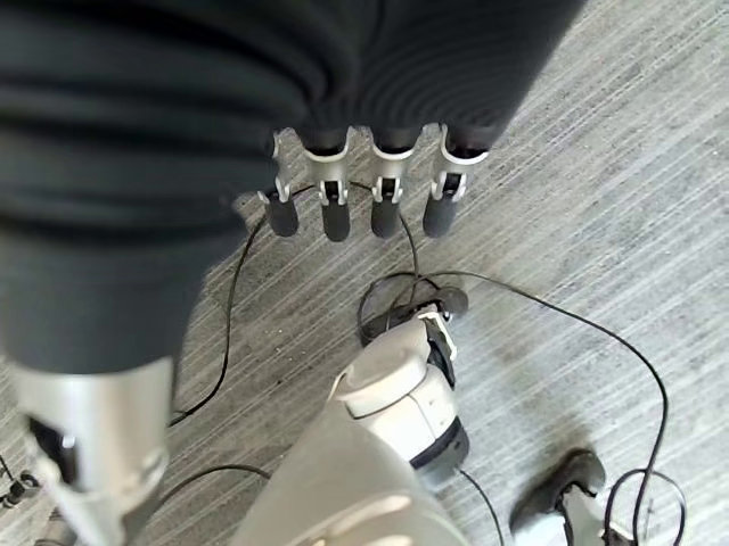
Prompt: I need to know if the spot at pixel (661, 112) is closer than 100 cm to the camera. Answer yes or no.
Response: Yes.

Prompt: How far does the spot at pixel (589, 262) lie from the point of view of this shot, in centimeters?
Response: Close to 48.9 cm.

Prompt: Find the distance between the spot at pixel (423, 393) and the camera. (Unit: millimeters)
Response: Close to 278 mm.

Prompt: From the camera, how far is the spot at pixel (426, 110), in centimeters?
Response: Roughly 8.0 cm.

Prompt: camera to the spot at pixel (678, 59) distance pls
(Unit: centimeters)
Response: It's 44.5 cm away.

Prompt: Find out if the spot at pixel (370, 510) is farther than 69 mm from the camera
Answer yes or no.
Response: Yes.

